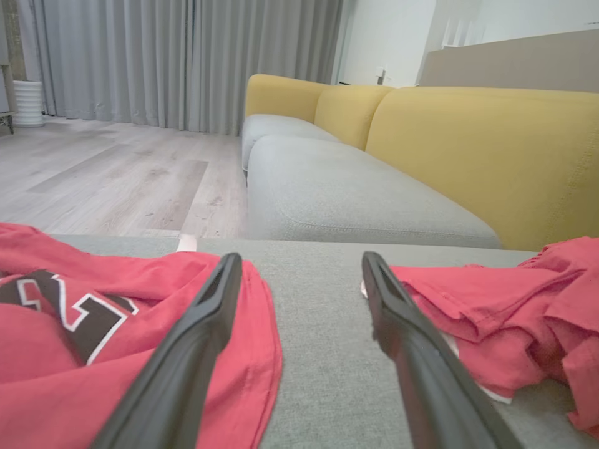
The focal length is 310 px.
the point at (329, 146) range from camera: 51.5 inches
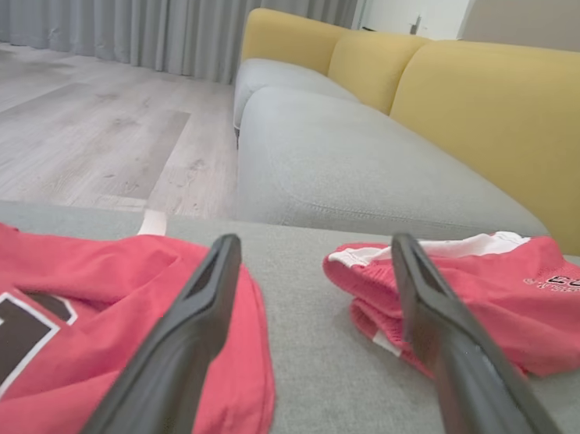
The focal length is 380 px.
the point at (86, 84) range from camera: 92.6 inches
